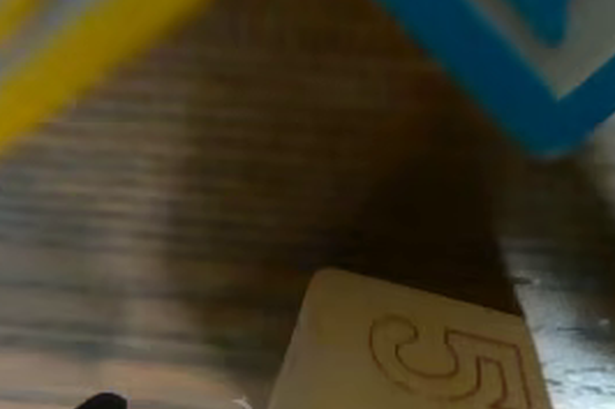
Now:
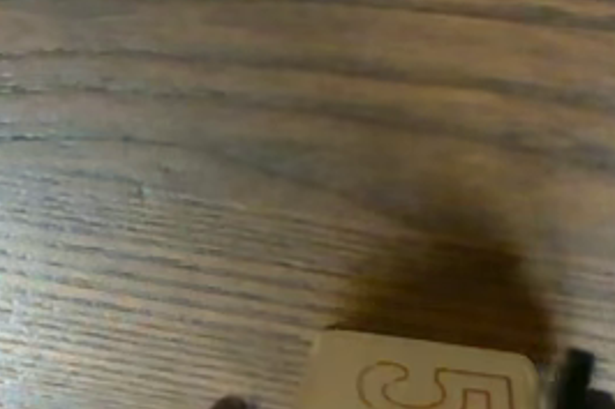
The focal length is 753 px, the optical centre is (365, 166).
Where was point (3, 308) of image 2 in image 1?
out of view
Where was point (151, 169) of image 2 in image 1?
out of view
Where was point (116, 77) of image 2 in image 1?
out of view
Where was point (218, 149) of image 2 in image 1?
out of view
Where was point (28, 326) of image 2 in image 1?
out of view
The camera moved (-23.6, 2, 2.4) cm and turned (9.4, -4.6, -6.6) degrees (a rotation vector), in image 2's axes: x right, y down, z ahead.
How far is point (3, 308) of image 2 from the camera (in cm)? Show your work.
In image 1: out of view, so can't triangulate
Estimated depth ≈ 11.4 cm
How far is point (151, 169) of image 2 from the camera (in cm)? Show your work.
In image 1: out of view, so can't triangulate
Estimated depth ≈ 10.5 cm
